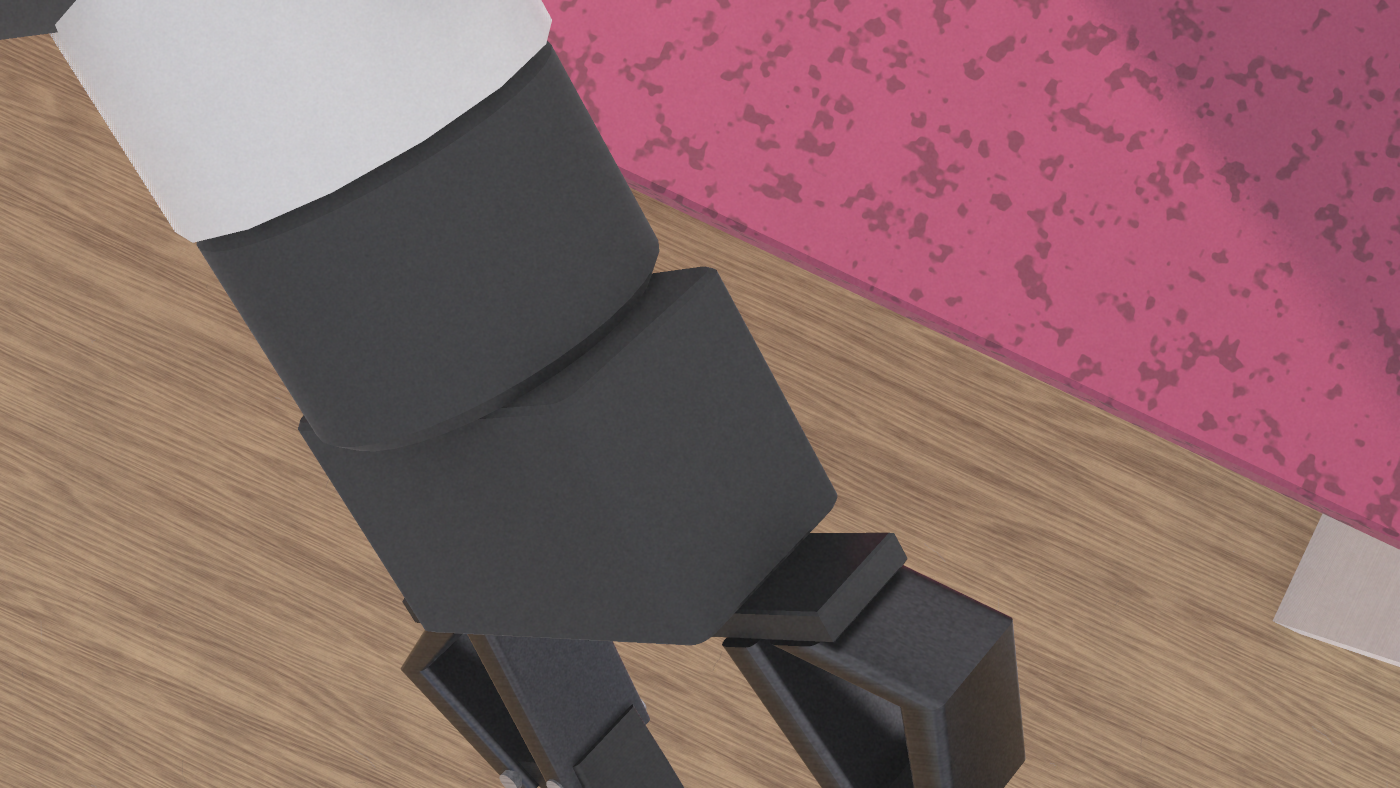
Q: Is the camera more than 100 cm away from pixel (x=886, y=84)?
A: no
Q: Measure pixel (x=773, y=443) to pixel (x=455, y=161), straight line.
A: 7.0 cm
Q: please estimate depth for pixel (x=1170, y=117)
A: 68.4 cm
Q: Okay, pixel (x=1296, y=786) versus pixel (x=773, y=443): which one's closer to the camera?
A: pixel (x=773, y=443)
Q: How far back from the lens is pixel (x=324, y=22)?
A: 32.4 cm
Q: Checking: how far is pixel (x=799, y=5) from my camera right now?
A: 68.5 cm
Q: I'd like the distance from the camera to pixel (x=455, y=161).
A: 33.6 cm
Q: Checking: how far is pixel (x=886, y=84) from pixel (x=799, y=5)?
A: 3.6 cm
